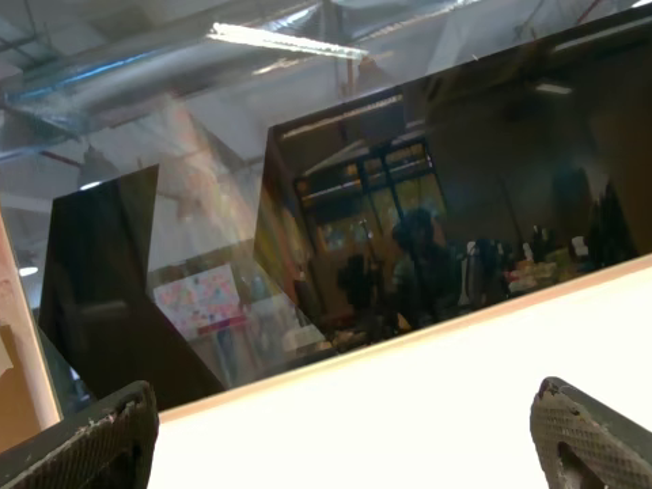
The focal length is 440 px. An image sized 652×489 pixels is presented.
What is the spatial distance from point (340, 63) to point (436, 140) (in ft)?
0.683

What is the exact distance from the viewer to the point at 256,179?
0.752 metres

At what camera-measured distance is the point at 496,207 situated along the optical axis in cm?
72.8

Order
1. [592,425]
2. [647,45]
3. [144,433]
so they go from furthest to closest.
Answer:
[647,45], [144,433], [592,425]

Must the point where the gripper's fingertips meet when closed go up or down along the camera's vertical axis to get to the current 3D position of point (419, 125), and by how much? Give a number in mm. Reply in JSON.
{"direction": "up", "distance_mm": 233}

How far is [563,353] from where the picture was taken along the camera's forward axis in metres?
0.707

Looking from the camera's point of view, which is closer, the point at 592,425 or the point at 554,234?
the point at 592,425

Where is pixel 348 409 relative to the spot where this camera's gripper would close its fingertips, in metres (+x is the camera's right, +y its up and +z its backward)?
(0.035, -0.239, -0.633)

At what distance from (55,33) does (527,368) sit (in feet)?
3.225

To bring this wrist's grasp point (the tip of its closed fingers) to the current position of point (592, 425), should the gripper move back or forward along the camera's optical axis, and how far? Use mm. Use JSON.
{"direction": "back", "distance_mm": 26}

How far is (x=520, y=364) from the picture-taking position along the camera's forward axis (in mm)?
711

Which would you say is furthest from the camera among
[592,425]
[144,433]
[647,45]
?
[647,45]

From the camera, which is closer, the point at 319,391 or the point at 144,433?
the point at 144,433

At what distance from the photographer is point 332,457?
0.726m

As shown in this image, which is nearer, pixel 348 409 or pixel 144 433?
pixel 144 433

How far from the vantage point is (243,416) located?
0.740m

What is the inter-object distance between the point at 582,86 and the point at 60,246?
93.0 cm

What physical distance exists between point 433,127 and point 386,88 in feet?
0.335

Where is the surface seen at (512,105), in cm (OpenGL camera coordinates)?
(31.2, 23.3, -72.3)

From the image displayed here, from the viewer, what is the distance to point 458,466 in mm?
711

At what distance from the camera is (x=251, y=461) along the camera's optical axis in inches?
28.91

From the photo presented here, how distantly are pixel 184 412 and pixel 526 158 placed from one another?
2.359ft

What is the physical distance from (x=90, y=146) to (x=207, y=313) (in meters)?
0.353

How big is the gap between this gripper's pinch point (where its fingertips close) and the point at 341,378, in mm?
664

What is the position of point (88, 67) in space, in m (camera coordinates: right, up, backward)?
(-0.408, 0.306, -0.769)

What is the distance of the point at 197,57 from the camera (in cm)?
75.6

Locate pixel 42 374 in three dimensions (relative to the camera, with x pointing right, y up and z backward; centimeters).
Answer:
(-49.2, -22.6, -77.7)
